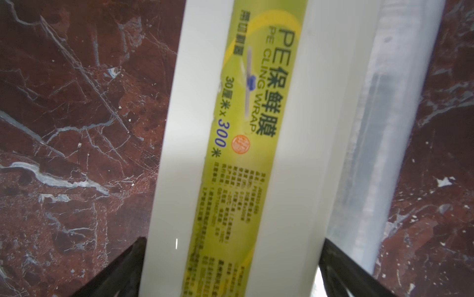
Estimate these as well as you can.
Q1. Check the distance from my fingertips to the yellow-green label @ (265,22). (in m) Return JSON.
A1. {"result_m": 0.104}

